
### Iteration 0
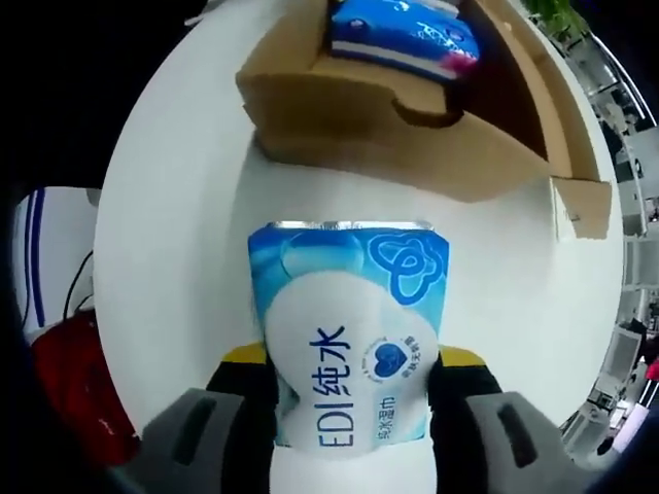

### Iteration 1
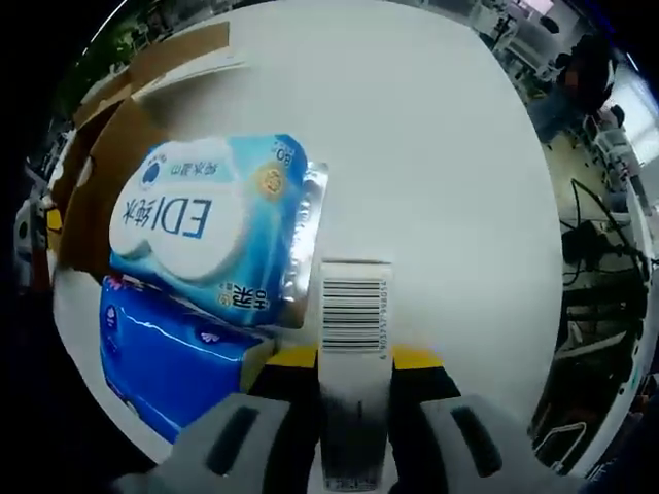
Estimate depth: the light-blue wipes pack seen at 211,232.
7.2 cm
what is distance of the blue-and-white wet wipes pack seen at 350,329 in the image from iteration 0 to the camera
7.5 cm
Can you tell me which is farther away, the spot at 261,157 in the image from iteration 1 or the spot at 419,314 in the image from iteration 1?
the spot at 419,314 in the image from iteration 1
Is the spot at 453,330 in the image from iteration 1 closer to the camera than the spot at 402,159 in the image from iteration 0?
no
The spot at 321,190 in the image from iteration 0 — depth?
14.5 cm
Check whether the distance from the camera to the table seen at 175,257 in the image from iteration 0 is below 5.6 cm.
no
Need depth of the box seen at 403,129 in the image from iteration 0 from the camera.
8.0 cm
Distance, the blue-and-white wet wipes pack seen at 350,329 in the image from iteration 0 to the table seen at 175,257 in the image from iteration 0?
15.3 cm
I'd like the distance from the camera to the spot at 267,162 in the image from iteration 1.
8.8 cm
